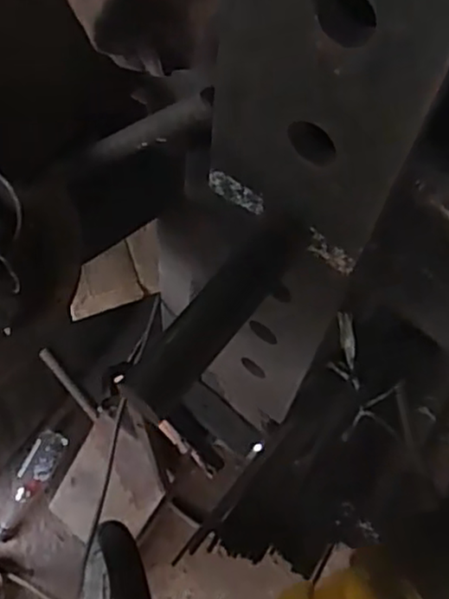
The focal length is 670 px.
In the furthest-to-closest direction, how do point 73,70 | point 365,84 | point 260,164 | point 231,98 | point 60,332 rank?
point 60,332, point 73,70, point 260,164, point 231,98, point 365,84

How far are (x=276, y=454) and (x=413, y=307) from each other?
15.78 inches

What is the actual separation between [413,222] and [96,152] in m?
0.251

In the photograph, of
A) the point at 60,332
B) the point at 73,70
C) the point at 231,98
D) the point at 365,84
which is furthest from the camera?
the point at 60,332

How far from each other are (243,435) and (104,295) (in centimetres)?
36.0

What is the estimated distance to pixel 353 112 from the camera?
335mm

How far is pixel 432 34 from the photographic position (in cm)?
27.2

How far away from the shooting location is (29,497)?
4.096 feet

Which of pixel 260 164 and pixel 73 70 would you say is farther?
pixel 73 70

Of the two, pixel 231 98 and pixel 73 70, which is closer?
pixel 231 98

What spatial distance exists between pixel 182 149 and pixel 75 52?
0.625 ft

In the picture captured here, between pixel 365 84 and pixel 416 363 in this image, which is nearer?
pixel 365 84

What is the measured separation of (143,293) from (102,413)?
243 millimetres

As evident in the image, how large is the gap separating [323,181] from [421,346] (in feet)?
2.045

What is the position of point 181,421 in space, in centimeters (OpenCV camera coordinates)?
(-6.8, 18.1, 106.1)

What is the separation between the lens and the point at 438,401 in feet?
3.017

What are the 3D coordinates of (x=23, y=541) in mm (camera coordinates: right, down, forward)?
(-354, 417, 1234)

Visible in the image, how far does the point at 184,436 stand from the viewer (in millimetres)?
1061

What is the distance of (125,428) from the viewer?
1.073 metres

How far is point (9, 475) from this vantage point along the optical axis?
4.134 ft

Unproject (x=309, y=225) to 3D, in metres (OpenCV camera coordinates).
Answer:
(0.056, -0.050, 0.445)

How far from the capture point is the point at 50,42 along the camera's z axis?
603 mm

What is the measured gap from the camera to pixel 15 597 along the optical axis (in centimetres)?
118.9
